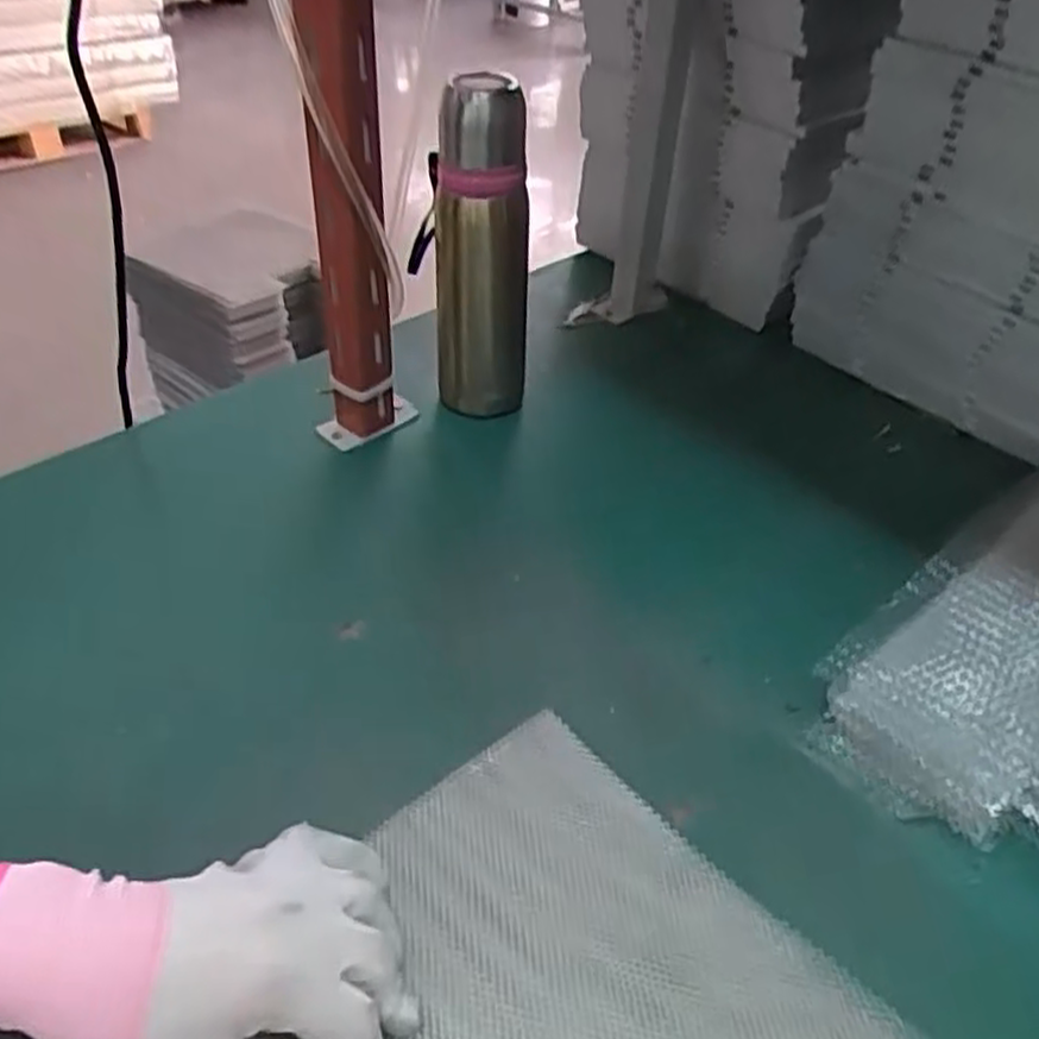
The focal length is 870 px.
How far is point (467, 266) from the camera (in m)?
0.619
